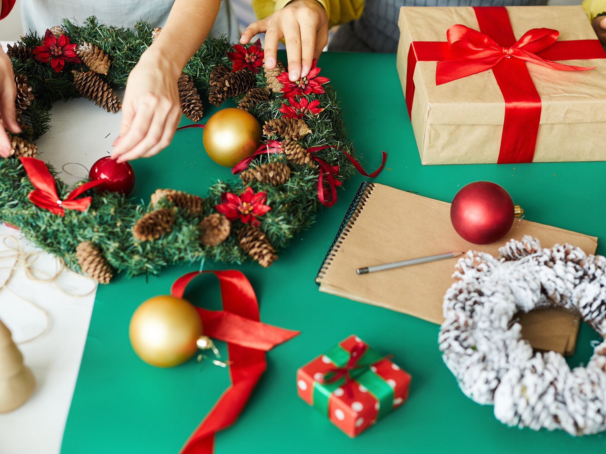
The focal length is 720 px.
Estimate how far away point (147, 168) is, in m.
0.83
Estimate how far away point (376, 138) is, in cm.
88.8
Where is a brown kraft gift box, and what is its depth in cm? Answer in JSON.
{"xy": [483, 100], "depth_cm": 79.8}
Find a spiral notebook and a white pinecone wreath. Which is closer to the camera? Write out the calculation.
Spiral notebook: at (428, 283), depth: about 71.5 cm
White pinecone wreath: at (549, 372), depth: about 59.5 cm
Compare the depths: 59.5 < 71.5
Closer: white pinecone wreath
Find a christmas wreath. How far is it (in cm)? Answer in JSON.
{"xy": [169, 211], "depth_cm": 68.5}
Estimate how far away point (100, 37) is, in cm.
88.8
